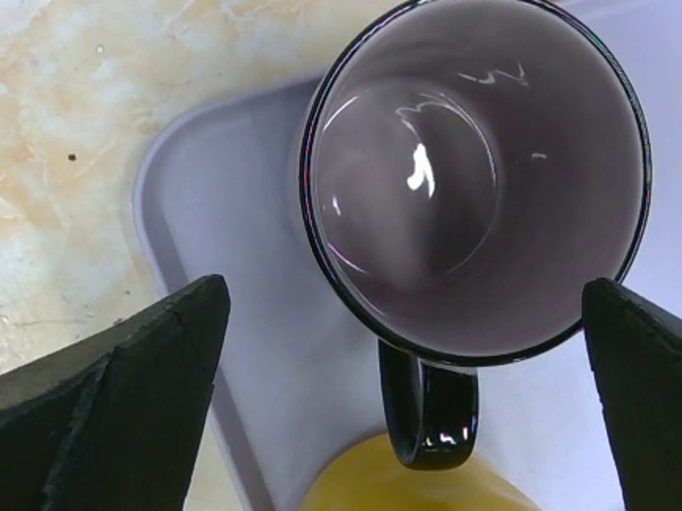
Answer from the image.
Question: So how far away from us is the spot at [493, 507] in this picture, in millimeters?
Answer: 166 mm.

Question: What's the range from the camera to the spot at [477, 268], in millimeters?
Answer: 211 mm.

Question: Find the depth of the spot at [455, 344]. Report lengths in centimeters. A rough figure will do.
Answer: 16 cm.

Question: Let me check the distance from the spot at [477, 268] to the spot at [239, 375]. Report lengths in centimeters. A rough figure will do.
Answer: 9 cm.

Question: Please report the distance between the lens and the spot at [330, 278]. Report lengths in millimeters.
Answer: 137 mm.

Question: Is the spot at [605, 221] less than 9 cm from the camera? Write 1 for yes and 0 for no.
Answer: 0

